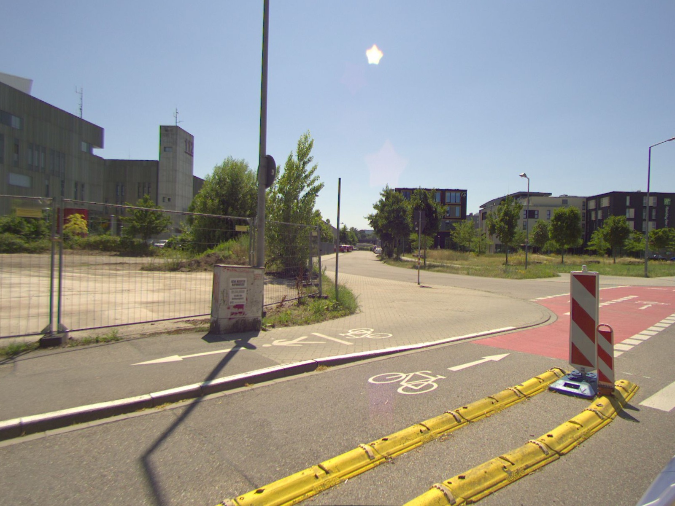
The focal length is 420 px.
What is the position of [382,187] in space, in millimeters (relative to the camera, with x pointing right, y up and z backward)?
(6056, 8381, -55584)

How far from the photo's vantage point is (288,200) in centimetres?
1907

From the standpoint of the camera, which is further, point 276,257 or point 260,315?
point 276,257

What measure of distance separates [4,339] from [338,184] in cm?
746

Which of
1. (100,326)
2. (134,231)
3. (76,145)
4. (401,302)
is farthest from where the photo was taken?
(76,145)

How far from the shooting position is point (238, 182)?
122 feet

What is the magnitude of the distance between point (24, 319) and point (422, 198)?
29.6 metres

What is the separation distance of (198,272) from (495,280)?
47.7ft

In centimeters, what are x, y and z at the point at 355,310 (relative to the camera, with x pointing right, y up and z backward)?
(41, -128, -977)

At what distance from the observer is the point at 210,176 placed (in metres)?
37.1

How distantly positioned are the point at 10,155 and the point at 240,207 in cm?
5160

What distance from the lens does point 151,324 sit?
7636 mm

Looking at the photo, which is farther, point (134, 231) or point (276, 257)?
point (134, 231)

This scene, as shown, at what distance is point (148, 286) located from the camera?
14.1 metres

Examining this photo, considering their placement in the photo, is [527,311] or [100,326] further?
[527,311]

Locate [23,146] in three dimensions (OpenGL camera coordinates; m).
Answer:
(-49.62, 16.20, -67.83)

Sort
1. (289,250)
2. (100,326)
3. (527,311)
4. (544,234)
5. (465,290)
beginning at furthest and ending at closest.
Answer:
1. (544,234)
2. (289,250)
3. (465,290)
4. (527,311)
5. (100,326)

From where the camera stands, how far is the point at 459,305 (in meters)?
11.6

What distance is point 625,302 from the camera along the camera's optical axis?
12789 millimetres

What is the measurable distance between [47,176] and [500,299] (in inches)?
3234

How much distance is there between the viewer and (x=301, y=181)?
19274 millimetres

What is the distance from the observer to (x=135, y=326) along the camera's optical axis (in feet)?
24.6

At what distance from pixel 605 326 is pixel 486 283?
33.9 ft
